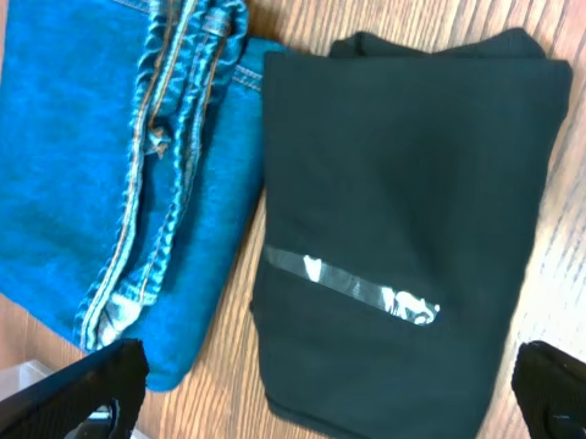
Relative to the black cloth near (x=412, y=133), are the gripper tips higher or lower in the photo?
The gripper tips are lower in the photo.
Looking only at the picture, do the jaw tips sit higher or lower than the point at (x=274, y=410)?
The jaw tips are higher in the picture.
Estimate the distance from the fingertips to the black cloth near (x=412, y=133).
Right now, the black cloth near (x=412, y=133) is 0.132 meters from the gripper tips.
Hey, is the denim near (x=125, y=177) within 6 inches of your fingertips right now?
No
